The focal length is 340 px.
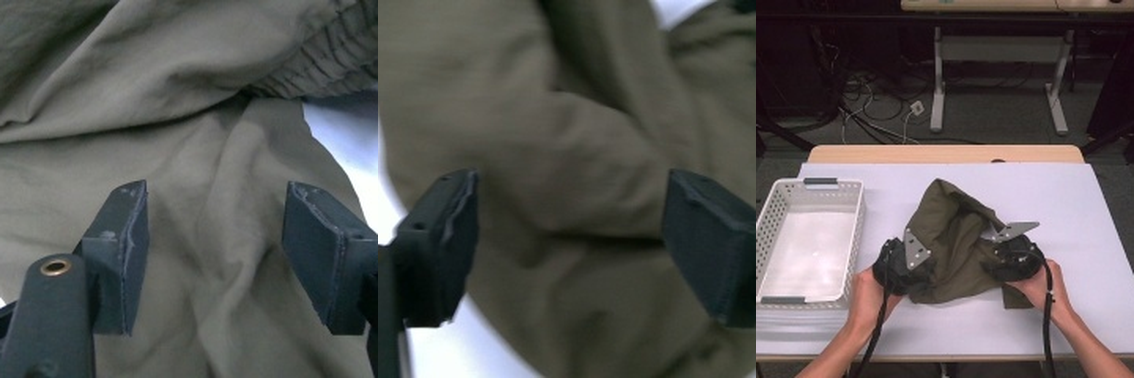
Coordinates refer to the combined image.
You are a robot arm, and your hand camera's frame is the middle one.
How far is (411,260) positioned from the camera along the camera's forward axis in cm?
6.8

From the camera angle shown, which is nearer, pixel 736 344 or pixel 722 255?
pixel 722 255

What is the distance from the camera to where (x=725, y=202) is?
80 mm

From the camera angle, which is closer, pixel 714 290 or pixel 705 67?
pixel 714 290

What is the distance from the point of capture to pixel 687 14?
248 mm

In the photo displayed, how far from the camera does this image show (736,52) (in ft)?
0.738

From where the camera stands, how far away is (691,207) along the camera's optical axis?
0.275 feet

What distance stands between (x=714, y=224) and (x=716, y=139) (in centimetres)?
12.9

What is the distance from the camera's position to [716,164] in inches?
7.23

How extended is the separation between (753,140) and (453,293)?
0.598ft

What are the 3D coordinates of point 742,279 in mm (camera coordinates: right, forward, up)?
(36, 71, -18)

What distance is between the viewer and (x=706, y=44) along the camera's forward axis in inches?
9.18

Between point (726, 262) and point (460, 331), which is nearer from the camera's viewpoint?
point (726, 262)

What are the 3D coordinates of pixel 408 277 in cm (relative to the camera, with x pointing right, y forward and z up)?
(-3.3, 6.9, -1.8)

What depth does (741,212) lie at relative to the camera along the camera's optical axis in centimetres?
7.6

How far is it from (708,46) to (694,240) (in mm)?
194
